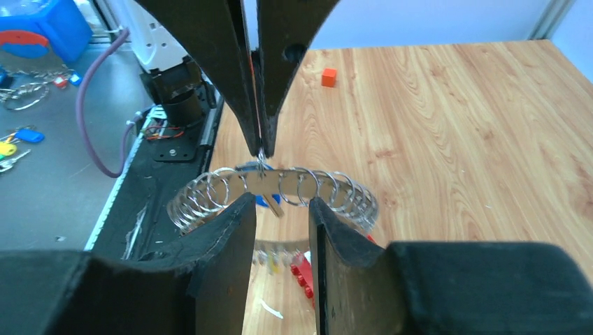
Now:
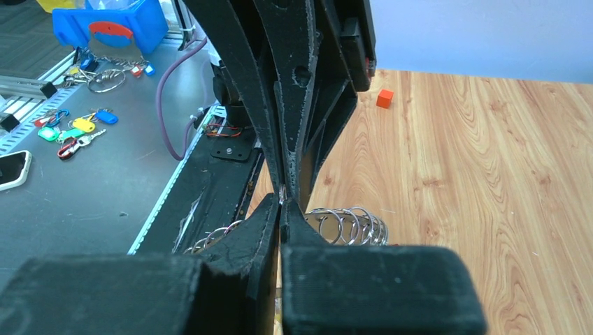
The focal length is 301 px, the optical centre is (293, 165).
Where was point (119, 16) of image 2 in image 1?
[28, 22]
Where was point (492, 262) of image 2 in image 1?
[450, 222]
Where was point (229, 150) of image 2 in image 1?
[172, 152]
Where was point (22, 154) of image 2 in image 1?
out of view
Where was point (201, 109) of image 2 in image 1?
[139, 113]
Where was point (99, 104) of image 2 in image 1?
[19, 123]
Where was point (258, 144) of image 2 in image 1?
[204, 141]
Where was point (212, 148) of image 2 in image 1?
[154, 152]
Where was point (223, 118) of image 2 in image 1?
[164, 120]
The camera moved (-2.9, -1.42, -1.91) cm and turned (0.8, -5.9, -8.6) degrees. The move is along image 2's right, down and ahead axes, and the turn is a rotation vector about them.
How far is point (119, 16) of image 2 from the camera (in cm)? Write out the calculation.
In image 1: (28, 22)
Lens distortion: small
With the camera's turn undone = (28, 22) rotated by (-0.8, 5.9, 8.6) degrees = (101, 5)
Shift in x = 101 - 119 = -18 px
Pixels from centre = 101 - 293 = -192 px
Depth = (focal length * move right - pixels from centre * move ahead) / shift = (301 * (-2.9) - (-192) * (-1.91)) / (-18) = (-872.9 - 366.72) / (-18) = -1239.62 / (-18) = 68.9 cm
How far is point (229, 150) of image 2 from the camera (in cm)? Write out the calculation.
In image 1: (172, 152)
Lens distortion: small
With the camera's turn undone = (172, 152) rotated by (-0.8, 5.9, 8.6) degrees = (210, 142)
Shift in x = 210 - 229 = -19 px
Pixels from centre = 210 - 293 = -83 px
Depth = (focal length * move right - pixels from centre * move ahead) / shift = (301 * (-2.9) - (-83) * (-1.91)) / (-19) = (-872.9 - 158.53) / (-19) = -1031.43 / (-19) = 54.3 cm
